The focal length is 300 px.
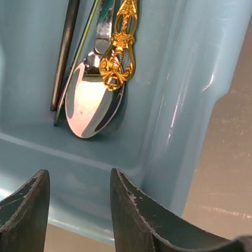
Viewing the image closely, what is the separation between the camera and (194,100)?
13.6 centimetres

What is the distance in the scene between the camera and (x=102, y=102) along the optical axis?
0.676 ft

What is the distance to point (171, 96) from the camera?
0.146m

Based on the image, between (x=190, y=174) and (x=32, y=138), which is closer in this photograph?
(x=190, y=174)

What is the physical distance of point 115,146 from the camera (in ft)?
0.712

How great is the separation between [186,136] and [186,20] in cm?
5.2

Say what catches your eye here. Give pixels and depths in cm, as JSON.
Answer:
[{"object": "silver spoon", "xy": [92, 99], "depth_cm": 20.6}, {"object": "gold spoon handle", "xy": [119, 49], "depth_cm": 20.6}]

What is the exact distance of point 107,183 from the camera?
0.171m

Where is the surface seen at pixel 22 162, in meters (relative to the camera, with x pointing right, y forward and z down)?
(-0.062, 0.171, 0.022)

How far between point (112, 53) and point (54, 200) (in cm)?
10.8

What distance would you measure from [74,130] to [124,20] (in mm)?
82

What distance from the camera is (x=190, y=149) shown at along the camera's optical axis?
0.463 feet

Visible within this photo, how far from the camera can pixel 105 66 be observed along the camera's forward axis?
206 mm

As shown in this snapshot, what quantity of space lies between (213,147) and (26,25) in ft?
0.502

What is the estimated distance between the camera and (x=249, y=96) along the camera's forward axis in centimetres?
20.7

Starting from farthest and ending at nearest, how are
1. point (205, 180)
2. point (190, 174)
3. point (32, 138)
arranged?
point (205, 180)
point (32, 138)
point (190, 174)

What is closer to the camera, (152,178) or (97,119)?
(152,178)

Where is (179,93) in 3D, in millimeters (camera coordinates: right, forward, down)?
(24, 140, -15)
